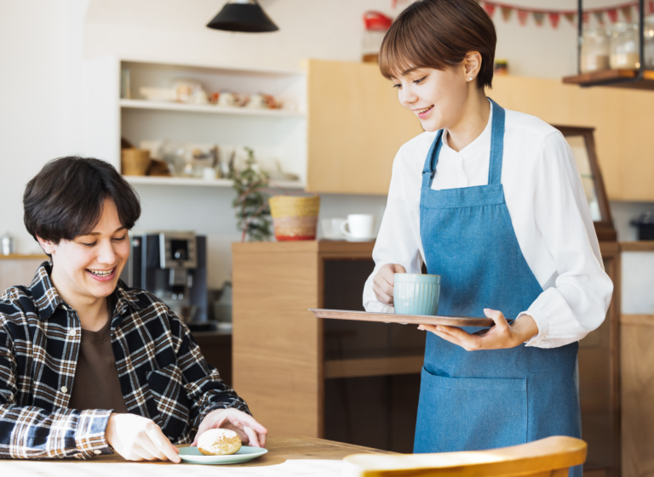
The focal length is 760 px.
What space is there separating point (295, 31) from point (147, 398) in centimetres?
320

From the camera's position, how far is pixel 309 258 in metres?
2.29

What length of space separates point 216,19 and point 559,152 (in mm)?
2459

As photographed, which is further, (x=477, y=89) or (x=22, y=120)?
(x=22, y=120)

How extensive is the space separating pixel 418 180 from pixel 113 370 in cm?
71

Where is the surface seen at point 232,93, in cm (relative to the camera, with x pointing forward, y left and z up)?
(409, 51, 79)

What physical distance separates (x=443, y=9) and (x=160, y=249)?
2.41 m

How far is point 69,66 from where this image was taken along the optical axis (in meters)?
3.94

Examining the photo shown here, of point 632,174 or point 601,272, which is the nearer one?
point 601,272

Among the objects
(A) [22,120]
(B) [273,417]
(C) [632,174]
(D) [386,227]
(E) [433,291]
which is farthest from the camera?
(C) [632,174]

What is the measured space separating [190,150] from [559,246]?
300 centimetres

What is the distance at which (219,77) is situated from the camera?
4.12 meters

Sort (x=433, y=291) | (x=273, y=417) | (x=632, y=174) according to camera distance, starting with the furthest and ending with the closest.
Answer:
(x=632, y=174) > (x=273, y=417) > (x=433, y=291)

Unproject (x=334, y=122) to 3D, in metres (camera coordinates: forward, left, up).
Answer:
(4.02, -0.04, 0.62)

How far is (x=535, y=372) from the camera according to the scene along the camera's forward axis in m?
1.36

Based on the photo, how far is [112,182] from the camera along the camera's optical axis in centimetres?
144

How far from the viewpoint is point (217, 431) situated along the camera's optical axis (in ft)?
3.97

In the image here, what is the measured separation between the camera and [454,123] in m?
1.39

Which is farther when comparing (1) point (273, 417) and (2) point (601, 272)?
(1) point (273, 417)

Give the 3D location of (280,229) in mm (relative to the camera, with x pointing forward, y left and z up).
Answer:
(2428, 149, 27)

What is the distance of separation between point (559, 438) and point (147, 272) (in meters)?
2.88

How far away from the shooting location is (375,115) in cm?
410

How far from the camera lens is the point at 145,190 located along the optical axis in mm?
4016
